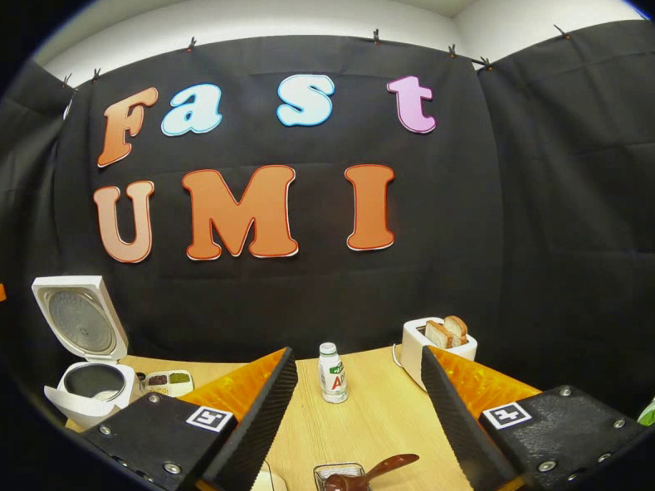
the seasoning tray seen at 168,382 or the wooden table seen at 370,419 nearer camera - the wooden table
range to the spot at 556,138 - 59 cm
which farther the spot at 171,112 or the spot at 411,358 - the spot at 171,112
depth at the small bottle seen at 331,374 - 51 cm
